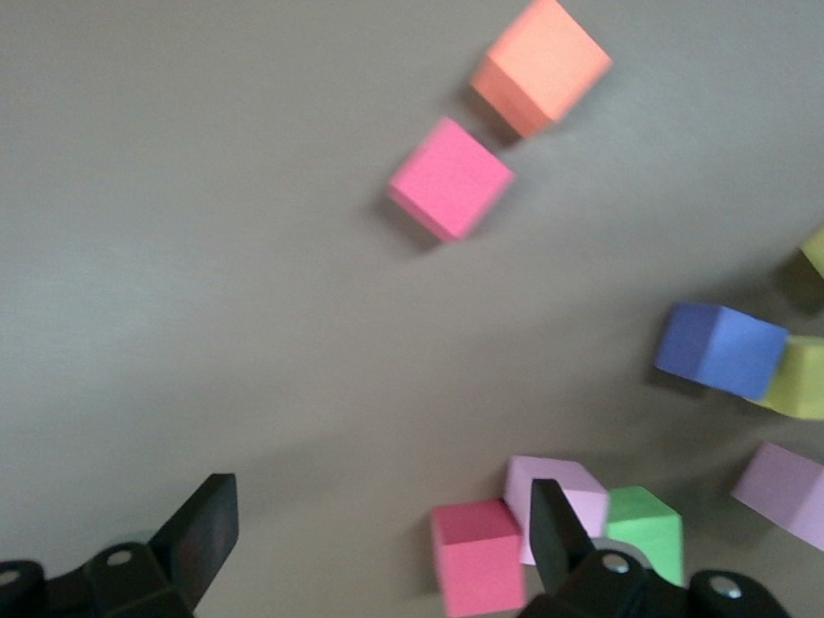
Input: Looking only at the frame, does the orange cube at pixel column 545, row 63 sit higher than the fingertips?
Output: Yes
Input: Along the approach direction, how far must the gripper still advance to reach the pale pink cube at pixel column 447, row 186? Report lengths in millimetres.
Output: 192 mm
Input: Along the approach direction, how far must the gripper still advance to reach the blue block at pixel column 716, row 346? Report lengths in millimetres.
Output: 213 mm
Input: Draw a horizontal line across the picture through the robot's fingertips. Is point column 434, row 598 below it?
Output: Yes
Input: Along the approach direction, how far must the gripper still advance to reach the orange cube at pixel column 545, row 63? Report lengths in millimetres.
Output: 195 mm
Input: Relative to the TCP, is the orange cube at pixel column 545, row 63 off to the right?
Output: Yes
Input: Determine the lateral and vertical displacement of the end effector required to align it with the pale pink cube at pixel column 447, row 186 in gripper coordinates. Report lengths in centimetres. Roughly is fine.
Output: Right by 3 cm, up by 13 cm
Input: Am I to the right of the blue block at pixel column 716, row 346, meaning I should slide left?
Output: No
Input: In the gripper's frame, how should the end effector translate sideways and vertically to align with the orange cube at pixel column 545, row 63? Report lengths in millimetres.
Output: Right by 98 mm, up by 218 mm
